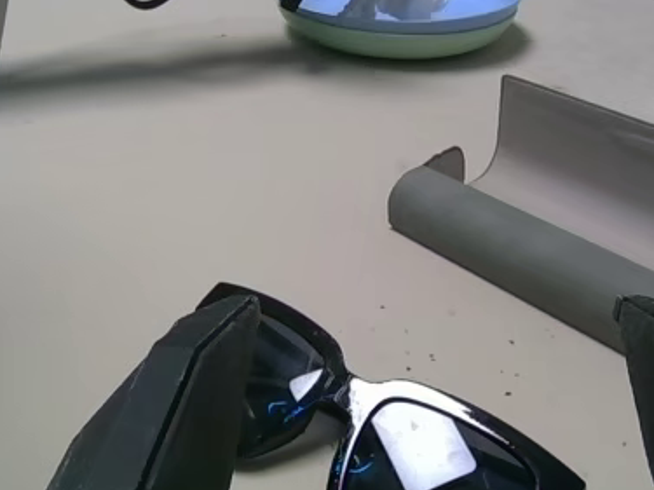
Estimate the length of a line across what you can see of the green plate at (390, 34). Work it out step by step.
Actual span: about 14.4 cm
Edge pixels: (294, 32), (495, 38)
Span in the image = sqrt((495 - 294)^2 + (38 - 32)^2) = 201 px
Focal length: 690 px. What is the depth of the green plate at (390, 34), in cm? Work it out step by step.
Distance from the camera = focal length * actual span / span in the image = 690 * 14.4 / 201 = 49.4 cm
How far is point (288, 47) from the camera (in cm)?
49.4
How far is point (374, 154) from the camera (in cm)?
36.8
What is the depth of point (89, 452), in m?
0.08
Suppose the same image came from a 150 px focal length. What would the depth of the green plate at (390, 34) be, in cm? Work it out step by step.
Distance from the camera = focal length * actual span / span in the image = 150 * 14.4 / 201 = 10.7 cm
